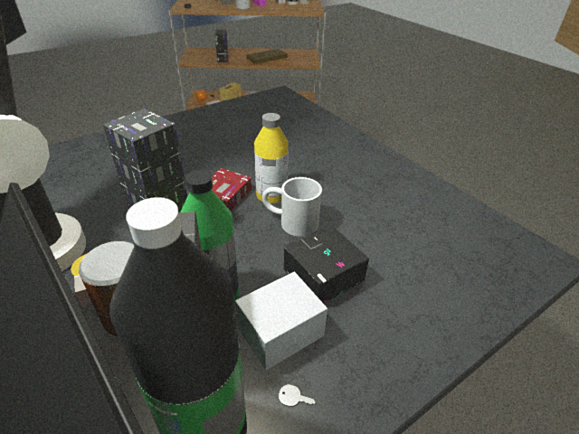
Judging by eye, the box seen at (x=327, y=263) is 22.7 inches from the camera.
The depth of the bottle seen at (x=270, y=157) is 27.5 inches.
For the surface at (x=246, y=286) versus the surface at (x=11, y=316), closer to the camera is the surface at (x=11, y=316).
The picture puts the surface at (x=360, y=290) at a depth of 23.8 inches.
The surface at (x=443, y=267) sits 25.4 inches from the camera.
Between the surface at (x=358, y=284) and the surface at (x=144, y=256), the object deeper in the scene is the surface at (x=358, y=284).
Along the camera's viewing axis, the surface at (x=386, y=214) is 29.3 inches out.
